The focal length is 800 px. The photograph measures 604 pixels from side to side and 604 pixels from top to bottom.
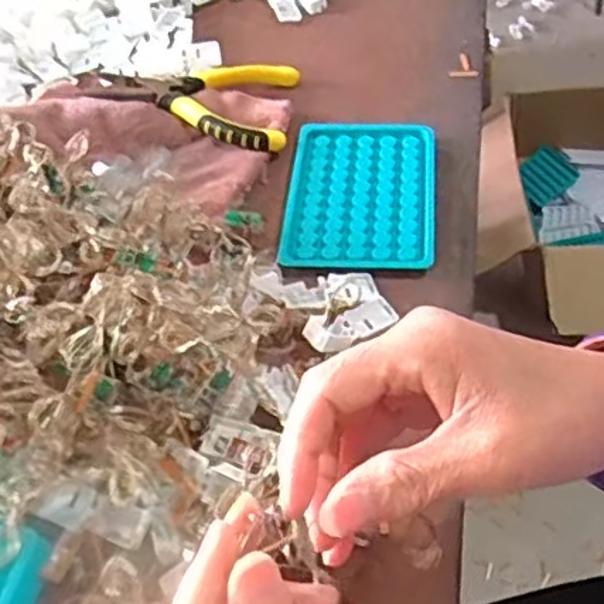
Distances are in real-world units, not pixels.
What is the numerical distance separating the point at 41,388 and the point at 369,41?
0.400 m

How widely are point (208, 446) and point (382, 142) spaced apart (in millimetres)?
251

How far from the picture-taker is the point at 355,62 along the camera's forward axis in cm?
62.6

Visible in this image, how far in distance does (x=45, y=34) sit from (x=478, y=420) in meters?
0.559

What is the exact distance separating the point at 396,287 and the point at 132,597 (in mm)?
216

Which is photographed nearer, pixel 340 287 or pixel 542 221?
pixel 340 287

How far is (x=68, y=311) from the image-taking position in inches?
16.06

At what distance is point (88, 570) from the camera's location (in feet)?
1.275

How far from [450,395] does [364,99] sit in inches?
15.05

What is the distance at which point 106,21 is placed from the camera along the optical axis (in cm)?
67.3

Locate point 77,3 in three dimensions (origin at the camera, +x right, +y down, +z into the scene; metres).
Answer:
(-0.196, -0.261, 0.684)

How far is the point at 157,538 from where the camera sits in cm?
40.1

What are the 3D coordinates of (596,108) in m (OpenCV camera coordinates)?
(0.550, -0.362, 1.419)

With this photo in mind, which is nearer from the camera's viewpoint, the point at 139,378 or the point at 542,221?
the point at 139,378

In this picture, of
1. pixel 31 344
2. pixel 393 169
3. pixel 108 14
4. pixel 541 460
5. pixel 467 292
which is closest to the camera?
pixel 541 460

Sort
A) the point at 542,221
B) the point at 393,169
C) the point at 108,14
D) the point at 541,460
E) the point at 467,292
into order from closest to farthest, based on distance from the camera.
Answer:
the point at 541,460, the point at 467,292, the point at 393,169, the point at 108,14, the point at 542,221

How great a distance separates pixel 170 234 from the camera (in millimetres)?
498

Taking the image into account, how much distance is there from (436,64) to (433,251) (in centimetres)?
20.3

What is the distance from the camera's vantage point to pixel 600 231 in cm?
134.5

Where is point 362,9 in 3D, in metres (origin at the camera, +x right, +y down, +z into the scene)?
(0.054, -0.259, 0.675)

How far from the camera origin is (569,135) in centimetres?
147.9

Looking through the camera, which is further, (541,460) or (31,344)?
(31,344)

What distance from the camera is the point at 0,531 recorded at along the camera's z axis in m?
0.394
